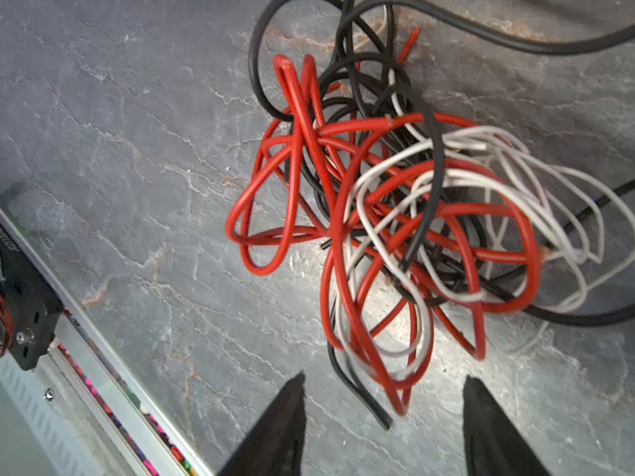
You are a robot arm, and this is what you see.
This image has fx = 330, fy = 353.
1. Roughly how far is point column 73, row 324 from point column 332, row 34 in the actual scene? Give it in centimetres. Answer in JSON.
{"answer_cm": 30.7}
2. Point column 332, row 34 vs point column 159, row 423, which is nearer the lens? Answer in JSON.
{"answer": "point column 332, row 34"}
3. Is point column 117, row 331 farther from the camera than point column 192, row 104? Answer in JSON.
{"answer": true}
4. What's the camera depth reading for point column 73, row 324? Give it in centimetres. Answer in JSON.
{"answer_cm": 32.8}
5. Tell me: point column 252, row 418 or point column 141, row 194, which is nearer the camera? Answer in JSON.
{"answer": "point column 252, row 418"}
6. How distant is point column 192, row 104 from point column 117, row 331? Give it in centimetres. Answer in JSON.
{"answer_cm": 17.4}
